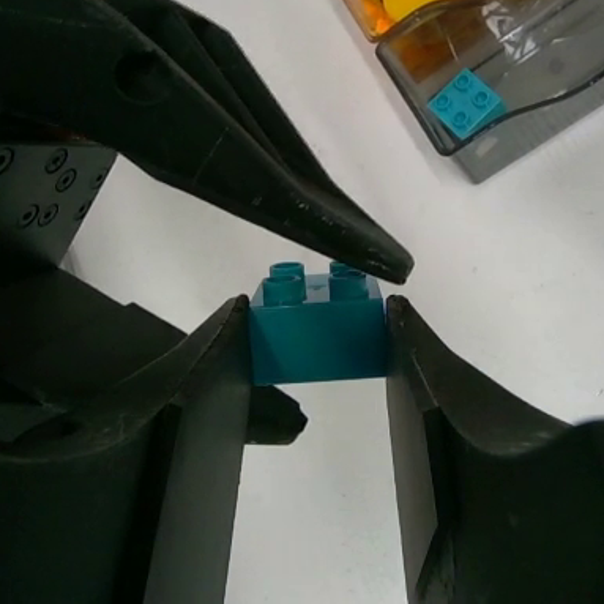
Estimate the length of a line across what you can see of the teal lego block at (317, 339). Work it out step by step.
Physical size ~ 2.6 cm
Edge pixels: (313, 275), (321, 381)
Apparent size = sqrt((321 - 313)**2 + (381 - 275)**2) = 106 px
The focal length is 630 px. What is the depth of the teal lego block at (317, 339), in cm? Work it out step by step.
Depth = focal length * physical size / apparent size = 630 * 2.6 / 106 = 15.5 cm
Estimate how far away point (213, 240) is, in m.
0.434
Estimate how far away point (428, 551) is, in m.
0.078
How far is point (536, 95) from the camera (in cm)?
36.1
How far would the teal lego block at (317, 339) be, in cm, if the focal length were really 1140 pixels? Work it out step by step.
Depth = focal length * physical size / apparent size = 1140 * 2.6 / 106 = 28.0 cm
